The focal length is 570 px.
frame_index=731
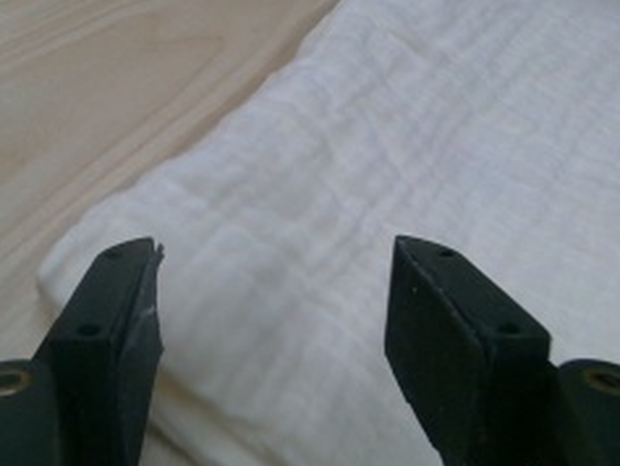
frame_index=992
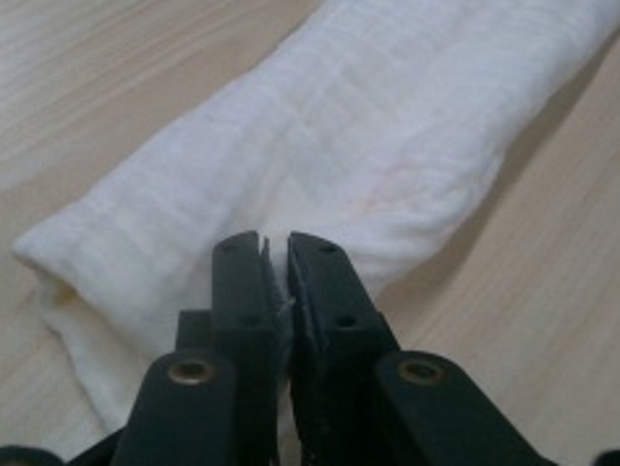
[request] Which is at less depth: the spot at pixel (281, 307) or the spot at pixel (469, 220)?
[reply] The spot at pixel (281, 307).
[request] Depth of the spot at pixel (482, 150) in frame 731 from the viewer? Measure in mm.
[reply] 205mm.
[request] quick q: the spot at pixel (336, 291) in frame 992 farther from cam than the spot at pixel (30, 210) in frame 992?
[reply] Nope.
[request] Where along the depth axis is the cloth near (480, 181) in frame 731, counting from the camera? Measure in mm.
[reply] 196mm.
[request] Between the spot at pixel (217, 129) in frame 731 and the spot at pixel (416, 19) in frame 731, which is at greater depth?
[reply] The spot at pixel (416, 19) in frame 731.
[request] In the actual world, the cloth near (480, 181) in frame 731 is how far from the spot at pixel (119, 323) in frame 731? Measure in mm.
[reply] 150mm.
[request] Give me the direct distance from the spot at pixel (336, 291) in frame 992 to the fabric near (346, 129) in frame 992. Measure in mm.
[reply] 69mm.
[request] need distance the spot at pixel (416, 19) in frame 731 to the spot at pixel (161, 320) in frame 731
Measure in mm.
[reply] 157mm.
